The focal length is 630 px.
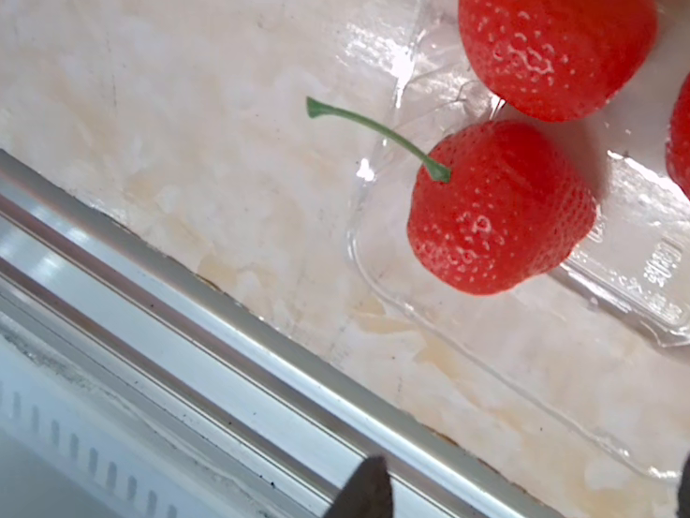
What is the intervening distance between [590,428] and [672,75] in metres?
0.098

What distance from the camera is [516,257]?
0.436 ft

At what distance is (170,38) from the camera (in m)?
0.204

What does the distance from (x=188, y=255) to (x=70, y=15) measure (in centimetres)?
8.0

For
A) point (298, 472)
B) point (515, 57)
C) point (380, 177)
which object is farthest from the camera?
point (298, 472)

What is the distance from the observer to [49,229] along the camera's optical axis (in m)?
0.278

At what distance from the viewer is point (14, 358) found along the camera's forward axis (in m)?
0.328

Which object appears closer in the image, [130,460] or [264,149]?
[264,149]

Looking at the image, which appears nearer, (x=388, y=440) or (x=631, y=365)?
(x=631, y=365)

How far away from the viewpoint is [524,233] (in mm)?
131

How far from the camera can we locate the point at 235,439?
26.9cm

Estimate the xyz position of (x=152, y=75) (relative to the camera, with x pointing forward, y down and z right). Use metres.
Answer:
(0.214, -0.055, -0.057)

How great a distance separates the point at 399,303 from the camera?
19.6 cm

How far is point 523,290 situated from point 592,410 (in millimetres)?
38

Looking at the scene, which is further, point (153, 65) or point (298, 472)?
point (298, 472)

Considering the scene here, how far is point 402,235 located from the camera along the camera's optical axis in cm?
18.5

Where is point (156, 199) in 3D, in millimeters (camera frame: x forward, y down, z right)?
(236, -20, -59)

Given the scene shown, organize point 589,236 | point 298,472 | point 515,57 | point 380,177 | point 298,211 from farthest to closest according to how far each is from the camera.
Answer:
1. point 298,472
2. point 298,211
3. point 380,177
4. point 589,236
5. point 515,57

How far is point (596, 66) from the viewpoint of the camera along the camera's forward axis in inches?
4.18

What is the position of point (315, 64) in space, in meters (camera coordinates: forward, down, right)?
(0.178, -0.051, -0.008)

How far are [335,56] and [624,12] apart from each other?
0.290ft

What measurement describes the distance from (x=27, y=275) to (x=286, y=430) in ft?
0.413

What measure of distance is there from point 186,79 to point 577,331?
0.136 meters
